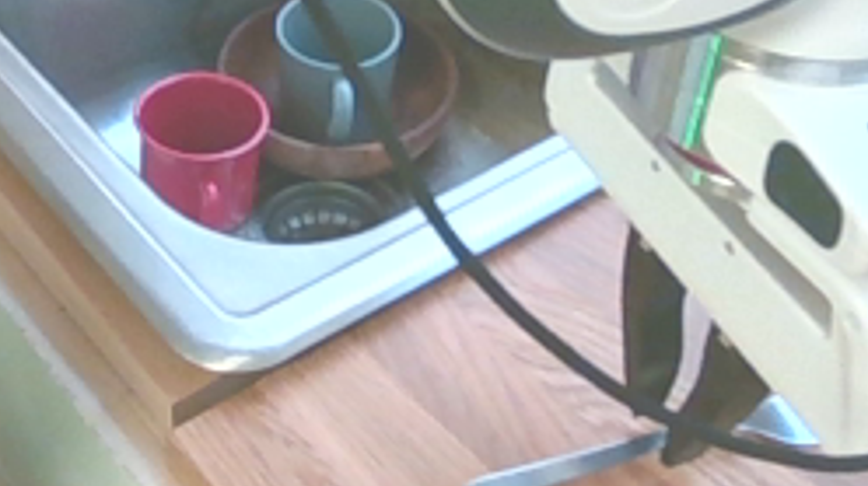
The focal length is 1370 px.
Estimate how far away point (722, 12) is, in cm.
35.2
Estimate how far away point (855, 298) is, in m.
0.390
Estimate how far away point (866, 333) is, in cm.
39.0
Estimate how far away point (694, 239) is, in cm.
47.6
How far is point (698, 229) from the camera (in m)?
0.473
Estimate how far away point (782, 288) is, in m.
0.434
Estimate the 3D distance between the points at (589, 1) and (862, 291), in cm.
12.7
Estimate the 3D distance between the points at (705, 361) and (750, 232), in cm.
7.3
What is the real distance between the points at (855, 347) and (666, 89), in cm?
9.3
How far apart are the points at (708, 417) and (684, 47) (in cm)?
16.5
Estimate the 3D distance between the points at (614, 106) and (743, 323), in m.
0.094
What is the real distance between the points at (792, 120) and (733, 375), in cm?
12.9
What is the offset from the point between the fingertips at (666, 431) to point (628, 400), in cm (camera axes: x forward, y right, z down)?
0.7, -1.4, -1.1
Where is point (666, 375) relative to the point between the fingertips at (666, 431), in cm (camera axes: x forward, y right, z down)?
0.6, 0.2, -2.1
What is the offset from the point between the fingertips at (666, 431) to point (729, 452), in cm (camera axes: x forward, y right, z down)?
-2.8, 1.6, 0.0
